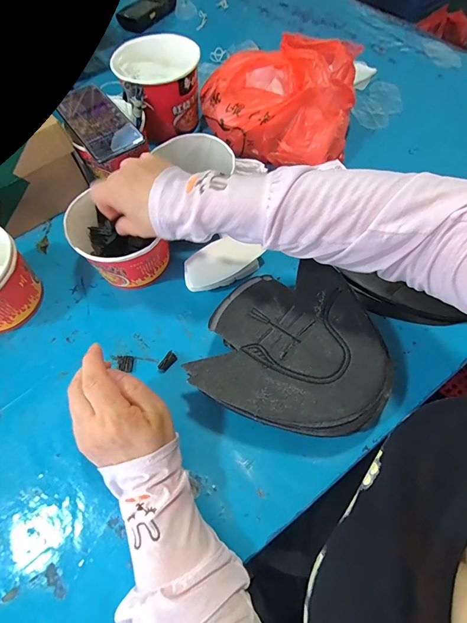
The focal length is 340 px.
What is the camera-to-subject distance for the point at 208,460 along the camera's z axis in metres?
0.345

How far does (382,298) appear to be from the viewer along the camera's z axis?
0.414 metres

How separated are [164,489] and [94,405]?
0.304 ft

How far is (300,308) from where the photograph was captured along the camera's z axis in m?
0.357

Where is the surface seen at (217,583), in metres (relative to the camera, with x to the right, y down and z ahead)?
(-0.013, 0.214, 0.263)

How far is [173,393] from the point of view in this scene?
0.378 metres

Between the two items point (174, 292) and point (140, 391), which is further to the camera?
point (174, 292)

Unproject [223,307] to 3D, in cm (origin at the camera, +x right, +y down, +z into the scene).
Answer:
(-1.1, -0.4, 36.4)

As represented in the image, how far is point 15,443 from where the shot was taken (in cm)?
36.1

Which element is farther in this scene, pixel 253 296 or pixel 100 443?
pixel 253 296

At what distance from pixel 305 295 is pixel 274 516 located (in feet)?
0.723

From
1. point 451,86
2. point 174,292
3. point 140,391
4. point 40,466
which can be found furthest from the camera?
point 451,86

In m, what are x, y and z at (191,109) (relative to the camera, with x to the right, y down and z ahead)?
(-0.068, -0.330, 0.548)

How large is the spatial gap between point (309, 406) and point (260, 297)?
126mm

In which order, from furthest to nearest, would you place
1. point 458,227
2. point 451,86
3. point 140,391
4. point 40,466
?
point 451,86 → point 40,466 → point 140,391 → point 458,227

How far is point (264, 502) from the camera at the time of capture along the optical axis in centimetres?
32.5

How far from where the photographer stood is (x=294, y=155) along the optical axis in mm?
498

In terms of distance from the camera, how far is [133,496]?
0.925 feet

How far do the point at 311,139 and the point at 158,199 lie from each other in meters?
0.286

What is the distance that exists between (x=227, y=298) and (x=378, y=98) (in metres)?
0.511

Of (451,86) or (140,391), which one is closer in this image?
(140,391)

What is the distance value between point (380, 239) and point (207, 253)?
0.761 feet

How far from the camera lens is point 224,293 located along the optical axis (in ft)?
1.416
